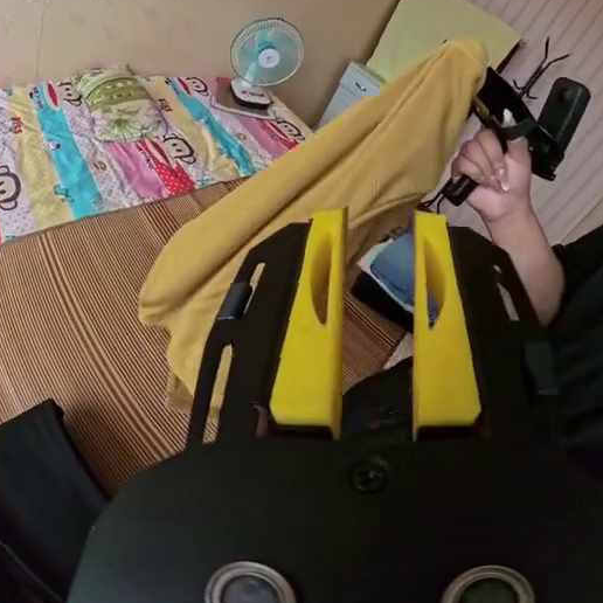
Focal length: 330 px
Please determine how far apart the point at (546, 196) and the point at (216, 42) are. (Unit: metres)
About 2.976 m.
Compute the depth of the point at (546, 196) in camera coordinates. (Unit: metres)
I'd estimate 2.315 m.
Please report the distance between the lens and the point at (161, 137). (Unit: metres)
1.329 m.
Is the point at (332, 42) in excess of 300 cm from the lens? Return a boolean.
false
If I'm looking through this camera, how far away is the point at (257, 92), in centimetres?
Depth: 175.6 cm.
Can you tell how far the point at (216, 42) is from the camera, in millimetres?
The camera is 1545 mm from the point at (216, 42).
